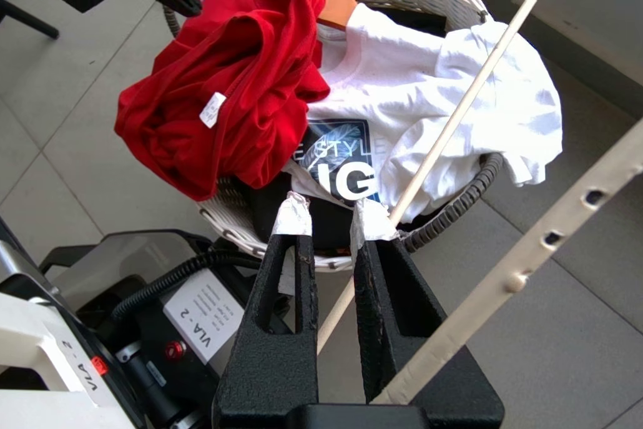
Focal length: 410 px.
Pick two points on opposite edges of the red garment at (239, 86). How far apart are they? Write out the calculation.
Physical size ≈ 16.8 cm
Opposite edges: (180, 33), (299, 141)
Apparent size = √((299 − 180)² + (141 − 33)²) = 161 px
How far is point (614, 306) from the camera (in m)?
0.596
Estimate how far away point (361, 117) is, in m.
0.397
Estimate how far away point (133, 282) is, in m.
0.594
